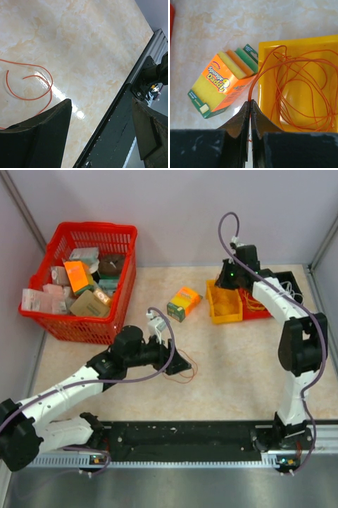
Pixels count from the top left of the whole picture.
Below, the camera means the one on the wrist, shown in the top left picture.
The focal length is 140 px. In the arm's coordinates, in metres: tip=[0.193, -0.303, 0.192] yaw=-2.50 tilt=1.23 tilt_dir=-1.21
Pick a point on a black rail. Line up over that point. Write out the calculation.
Black rail: pixel (116, 133)
Spot straight below the gripper: (50, 111)
Offset right in the picture ≈ 0.188 m
Offset up in the picture ≈ -0.053 m
Picture right, in the arm's axes = (cos(yaw), sin(yaw)) = (cos(-2.50), sin(-2.50)) = (-0.801, -0.598)
Picture up, in the arm's axes = (-sin(yaw), cos(yaw)) = (0.598, -0.801)
Move = offset right × picture right + offset up × picture up = 0.188 × (-0.801, -0.598) + (-0.053) × (0.598, -0.801) = (-0.182, -0.070) m
New position = tip + move = (0.193, -0.303) + (-0.182, -0.070) = (0.011, -0.373) m
Length of the move = √((-0.182)² + (-0.070)²) = 0.195 m
Already lined up (within 0.02 m)? 0.195 ≥ 0.02, so no
